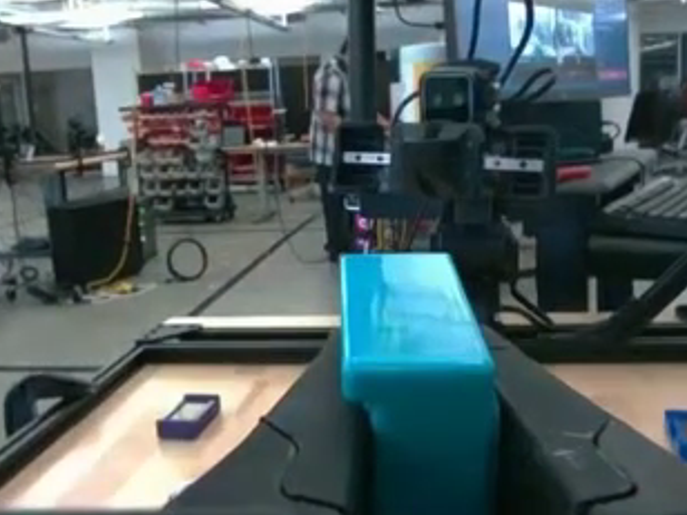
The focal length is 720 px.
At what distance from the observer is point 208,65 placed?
5.12m

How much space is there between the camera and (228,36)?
204.88 inches

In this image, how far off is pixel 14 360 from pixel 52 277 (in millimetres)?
1164

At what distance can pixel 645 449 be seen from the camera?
2.68 inches

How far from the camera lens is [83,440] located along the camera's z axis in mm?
627

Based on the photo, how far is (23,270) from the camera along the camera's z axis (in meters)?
4.38

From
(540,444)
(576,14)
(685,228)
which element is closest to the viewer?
(540,444)

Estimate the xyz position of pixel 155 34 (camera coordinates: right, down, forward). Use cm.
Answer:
(-137.6, -163.1, 521.3)

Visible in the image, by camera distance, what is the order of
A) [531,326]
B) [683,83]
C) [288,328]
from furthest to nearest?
[683,83], [288,328], [531,326]

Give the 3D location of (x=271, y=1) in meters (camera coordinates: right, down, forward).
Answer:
(-0.516, -1.830, 5.077)

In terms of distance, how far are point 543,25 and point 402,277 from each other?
1.23 meters

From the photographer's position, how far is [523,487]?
73 mm

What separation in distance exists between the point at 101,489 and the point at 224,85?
4.87 meters

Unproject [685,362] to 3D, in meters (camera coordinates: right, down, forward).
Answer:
(0.342, 0.104, 0.720)

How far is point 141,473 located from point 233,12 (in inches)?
196.81

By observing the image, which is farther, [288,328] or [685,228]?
[685,228]

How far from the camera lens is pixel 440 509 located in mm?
78

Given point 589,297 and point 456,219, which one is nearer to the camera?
point 456,219

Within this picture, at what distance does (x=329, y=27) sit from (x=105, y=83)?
169.4cm

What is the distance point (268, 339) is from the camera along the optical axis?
823 millimetres

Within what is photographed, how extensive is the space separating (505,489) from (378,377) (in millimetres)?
19

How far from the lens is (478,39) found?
1.03 metres

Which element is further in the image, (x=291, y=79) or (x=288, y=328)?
(x=291, y=79)
